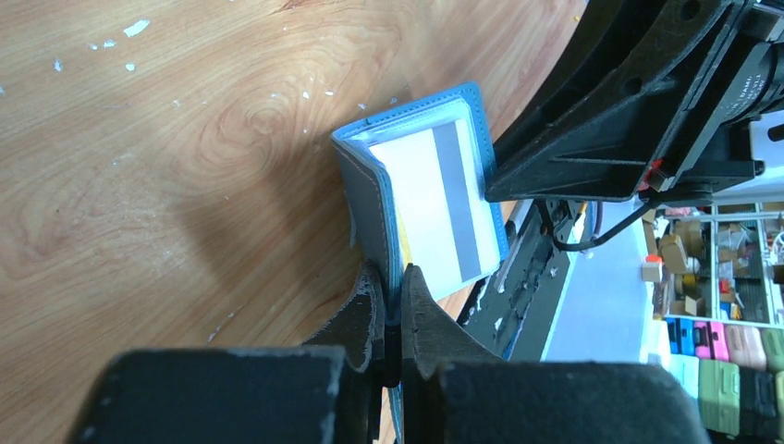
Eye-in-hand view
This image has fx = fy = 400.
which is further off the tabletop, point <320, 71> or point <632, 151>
Point <632, 151>

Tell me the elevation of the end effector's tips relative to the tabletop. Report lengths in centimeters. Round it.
About 4 centimeters

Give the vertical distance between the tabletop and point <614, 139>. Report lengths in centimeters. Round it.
About 10 centimeters

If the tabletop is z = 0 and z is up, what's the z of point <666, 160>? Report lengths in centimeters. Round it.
About 12 centimeters

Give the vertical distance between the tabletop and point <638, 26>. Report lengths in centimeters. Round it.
About 11 centimeters

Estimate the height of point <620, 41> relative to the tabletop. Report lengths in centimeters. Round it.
About 10 centimeters

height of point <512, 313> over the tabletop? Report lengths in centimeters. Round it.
About 0 centimeters

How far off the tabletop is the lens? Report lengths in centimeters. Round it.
About 14 centimeters

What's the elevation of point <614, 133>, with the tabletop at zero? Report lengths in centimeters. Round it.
About 10 centimeters

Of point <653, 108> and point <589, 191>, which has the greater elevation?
Point <653, 108>

